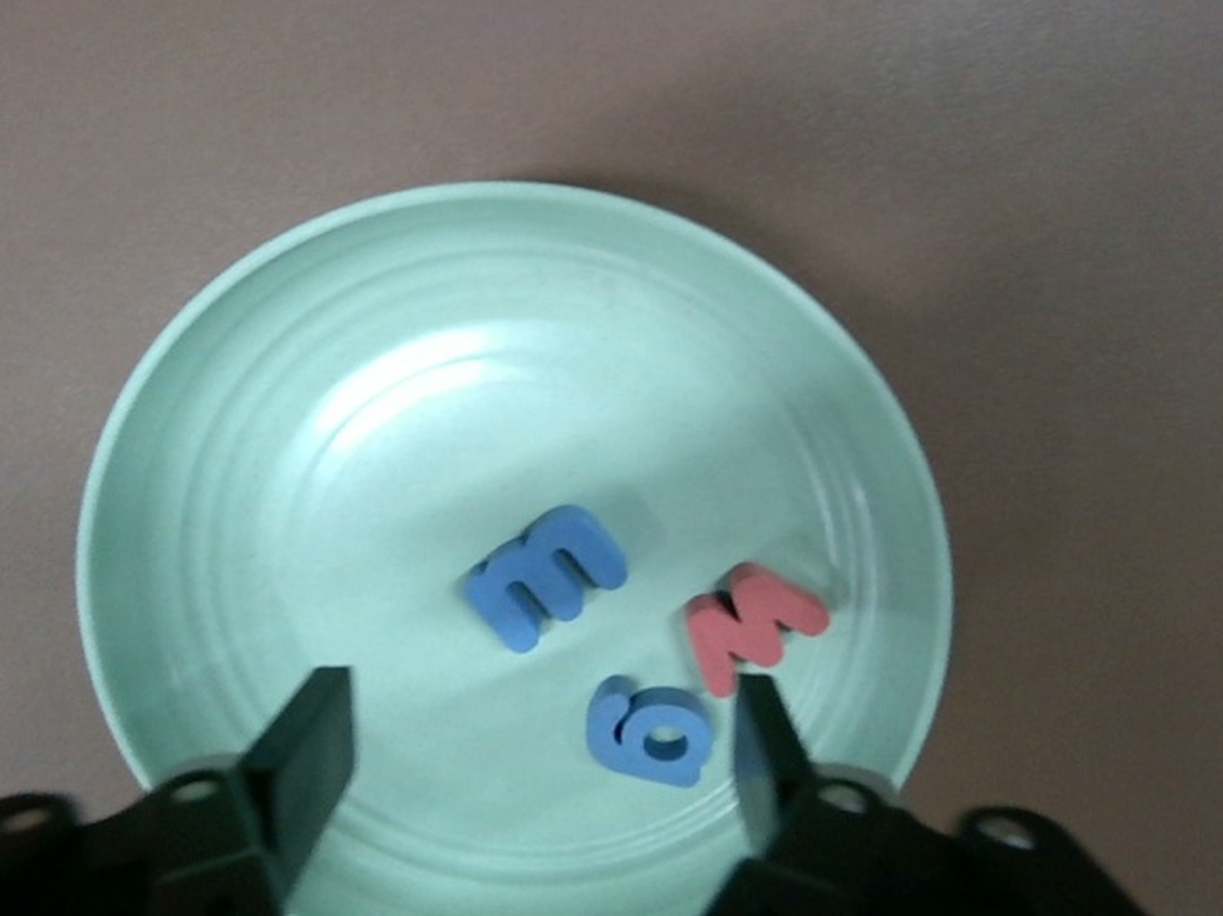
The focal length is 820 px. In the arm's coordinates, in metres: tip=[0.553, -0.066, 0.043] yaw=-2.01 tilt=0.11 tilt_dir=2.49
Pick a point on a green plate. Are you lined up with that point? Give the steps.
Green plate: at (443, 363)
Going straight down, the gripper lands at: (560, 627)
Gap right in the picture: about -0.026 m
Gap up in the picture: about 0.069 m
Picture right, in the arm's axes = (cos(yaw), sin(yaw)) = (cos(-2.01), sin(-2.01)) = (-0.425, -0.905)
Picture up, in the arm's axes = (-sin(yaw), cos(yaw)) = (0.905, -0.425)
Move = gap right * picture right + gap up * picture up = -0.026 * (-0.425, -0.905) + 0.069 * (0.905, -0.425) = (0.073, -0.006) m
Goal = tip + move = (0.553, -0.066) + (0.073, -0.006) = (0.626, -0.072) m
Distance to move = sqrt(0.073^2 + (-0.006)^2) = 0.073 m
Lined up (within 0.02 m)? 0.073 >= 0.02, so no
